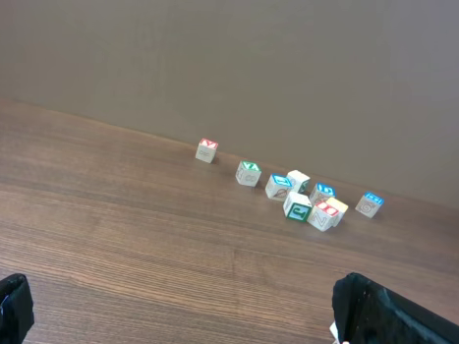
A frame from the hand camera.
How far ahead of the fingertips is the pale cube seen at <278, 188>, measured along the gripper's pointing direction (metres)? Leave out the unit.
0.379

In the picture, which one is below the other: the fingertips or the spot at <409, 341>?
the spot at <409, 341>

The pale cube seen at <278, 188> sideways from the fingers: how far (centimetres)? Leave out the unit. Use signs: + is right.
14.2

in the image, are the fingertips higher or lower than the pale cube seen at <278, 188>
lower

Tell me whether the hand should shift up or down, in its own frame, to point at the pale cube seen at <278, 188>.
down

